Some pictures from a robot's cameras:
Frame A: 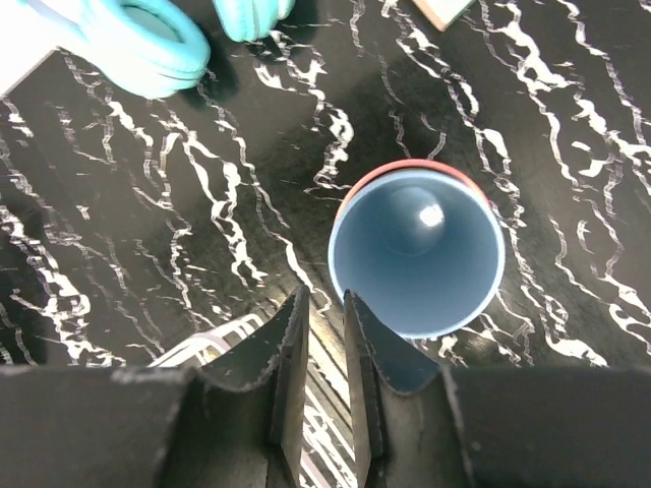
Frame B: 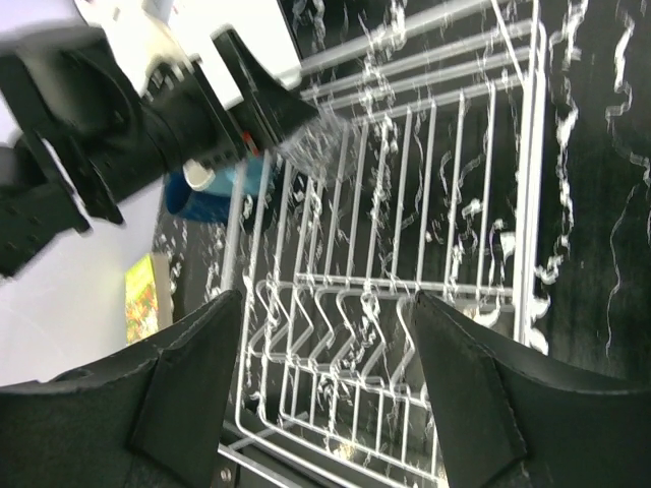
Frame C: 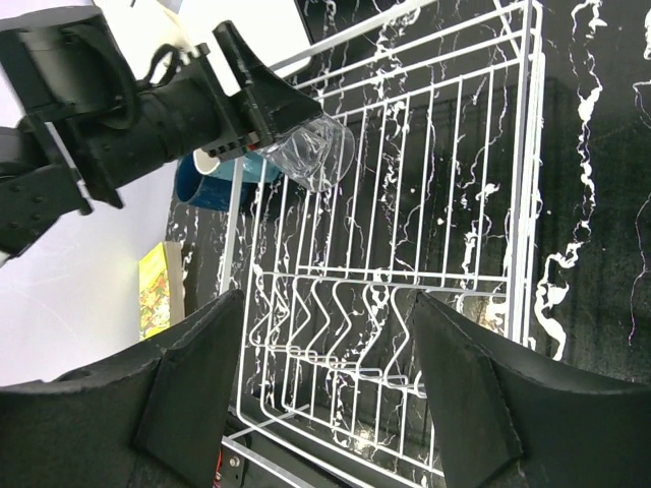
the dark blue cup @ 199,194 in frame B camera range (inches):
22
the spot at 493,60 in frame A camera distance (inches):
12
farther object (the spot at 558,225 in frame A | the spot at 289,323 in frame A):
spot at 558,225 in frame A
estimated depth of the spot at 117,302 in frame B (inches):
31
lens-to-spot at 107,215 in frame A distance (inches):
15
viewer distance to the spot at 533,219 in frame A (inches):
13
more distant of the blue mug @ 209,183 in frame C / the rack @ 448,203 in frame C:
blue mug
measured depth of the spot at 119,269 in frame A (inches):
16
